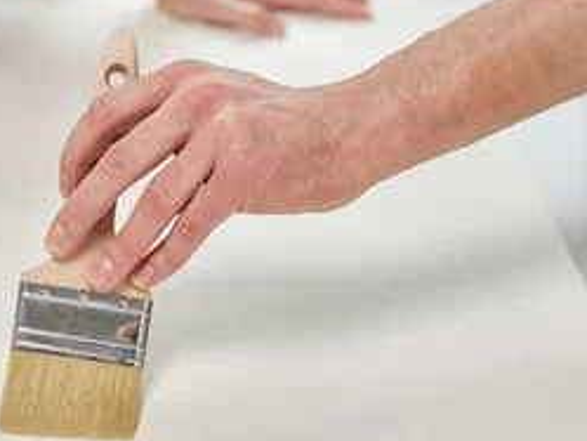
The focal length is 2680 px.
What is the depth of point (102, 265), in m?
1.343
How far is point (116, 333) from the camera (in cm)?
134.9
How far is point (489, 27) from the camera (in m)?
1.321
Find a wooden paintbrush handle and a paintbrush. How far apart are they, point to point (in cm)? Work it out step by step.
Wooden paintbrush handle: pixel (109, 81), depth ≈ 139.3 cm
Paintbrush: pixel (78, 331), depth ≈ 135.1 cm
Difference across the image ≈ 12.6 cm
Depth difference = 139.3 − 135.1 = 4.2 cm
Distance = √(difference across the image² + depth difference²) = √(12.6² + 4.2²) = 13.3 cm
